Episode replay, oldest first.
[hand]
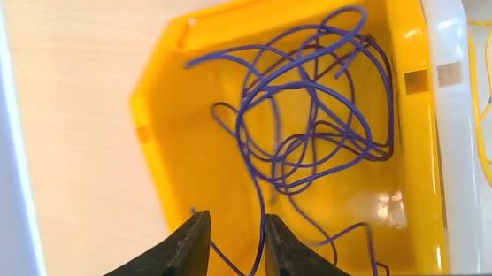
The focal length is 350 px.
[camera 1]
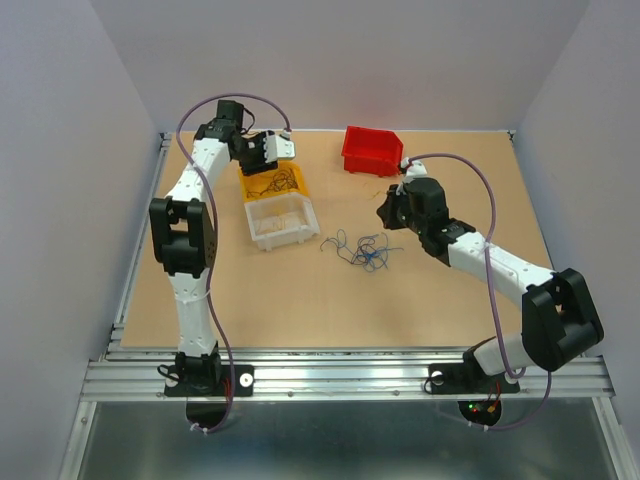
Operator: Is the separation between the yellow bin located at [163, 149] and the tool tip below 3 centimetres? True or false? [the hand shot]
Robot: False.
